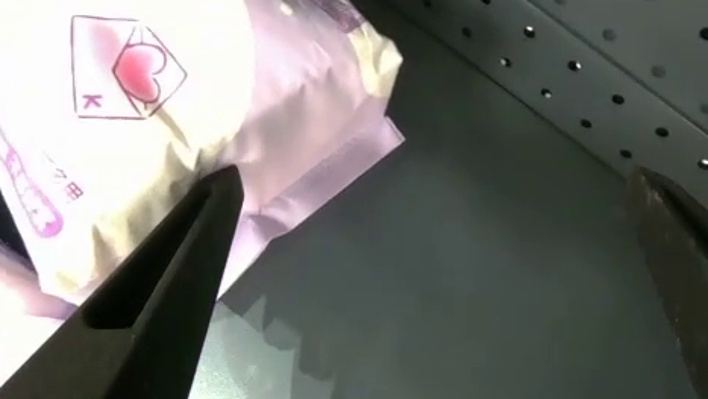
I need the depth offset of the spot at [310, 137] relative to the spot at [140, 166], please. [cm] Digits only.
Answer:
3.7
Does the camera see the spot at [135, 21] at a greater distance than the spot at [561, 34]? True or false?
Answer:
False.
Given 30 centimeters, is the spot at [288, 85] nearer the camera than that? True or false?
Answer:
True.
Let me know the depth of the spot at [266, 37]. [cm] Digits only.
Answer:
13.1
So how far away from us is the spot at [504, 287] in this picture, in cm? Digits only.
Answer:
21.4
